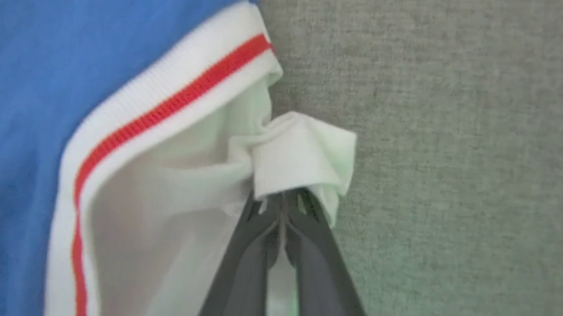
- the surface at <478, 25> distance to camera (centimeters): 9.0
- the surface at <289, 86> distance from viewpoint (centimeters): 9.7
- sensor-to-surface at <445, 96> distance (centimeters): 9.4
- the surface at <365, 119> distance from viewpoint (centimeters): 9.6
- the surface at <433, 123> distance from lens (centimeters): 9.5
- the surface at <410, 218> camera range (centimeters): 9.8
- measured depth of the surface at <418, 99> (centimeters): 9.5
